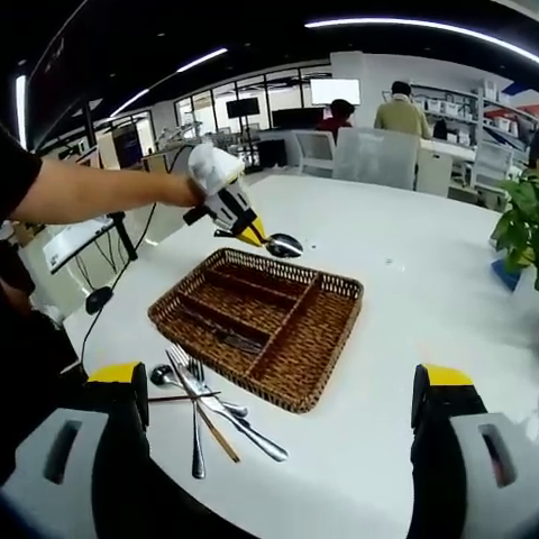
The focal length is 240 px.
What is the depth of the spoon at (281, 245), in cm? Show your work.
Physical size ≈ 6.3 cm
Edges: (265, 245), (301, 245)
Size in pixels = 301 - 265 = 36 px
Distance from the camera = focal length · physical size / size in pixels = 240 · 6.3 / 36 = 42.0 cm
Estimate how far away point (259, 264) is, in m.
0.540
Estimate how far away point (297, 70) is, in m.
4.484
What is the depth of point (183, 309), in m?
0.474
